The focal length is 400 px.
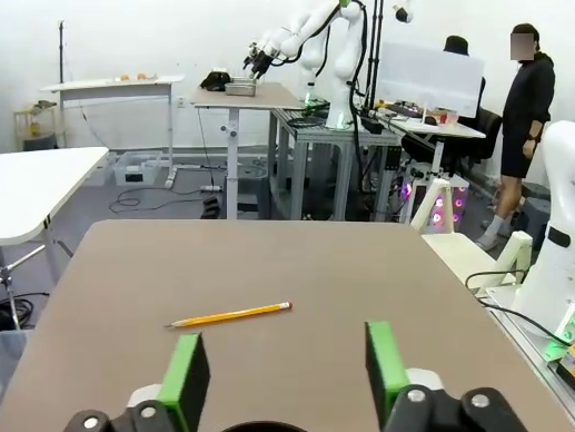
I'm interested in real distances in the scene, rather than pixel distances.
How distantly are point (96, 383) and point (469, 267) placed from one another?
984mm

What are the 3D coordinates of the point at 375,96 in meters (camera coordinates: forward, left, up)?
(2.665, -0.605, 0.827)

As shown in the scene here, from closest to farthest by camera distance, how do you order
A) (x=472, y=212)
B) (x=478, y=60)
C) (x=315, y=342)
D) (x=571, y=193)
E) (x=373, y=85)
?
1. (x=315, y=342)
2. (x=571, y=193)
3. (x=478, y=60)
4. (x=373, y=85)
5. (x=472, y=212)

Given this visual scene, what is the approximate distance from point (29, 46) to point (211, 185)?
7.553 feet

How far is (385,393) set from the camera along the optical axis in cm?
10.7

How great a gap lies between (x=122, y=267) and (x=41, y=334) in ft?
0.559

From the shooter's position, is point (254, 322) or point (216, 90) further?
point (216, 90)

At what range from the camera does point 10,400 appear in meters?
0.307

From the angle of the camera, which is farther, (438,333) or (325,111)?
(325,111)

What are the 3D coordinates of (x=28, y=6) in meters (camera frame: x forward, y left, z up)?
(2.904, 2.437, 2.026)

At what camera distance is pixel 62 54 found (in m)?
3.192

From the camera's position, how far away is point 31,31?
118.99 inches

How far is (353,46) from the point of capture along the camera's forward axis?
84.07 inches

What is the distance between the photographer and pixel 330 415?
0.352 metres

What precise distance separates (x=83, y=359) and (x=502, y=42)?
4.197 meters

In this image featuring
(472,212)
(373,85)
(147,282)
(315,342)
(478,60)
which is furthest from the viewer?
(472,212)

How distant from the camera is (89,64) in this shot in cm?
330.0

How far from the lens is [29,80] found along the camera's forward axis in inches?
126.47

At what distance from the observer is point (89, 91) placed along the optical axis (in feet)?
10.694

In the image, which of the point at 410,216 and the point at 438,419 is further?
the point at 410,216

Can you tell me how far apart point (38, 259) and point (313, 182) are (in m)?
1.941

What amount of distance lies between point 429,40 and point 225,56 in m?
2.115

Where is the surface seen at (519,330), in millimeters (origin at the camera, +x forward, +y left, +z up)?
(683, -459, -219)
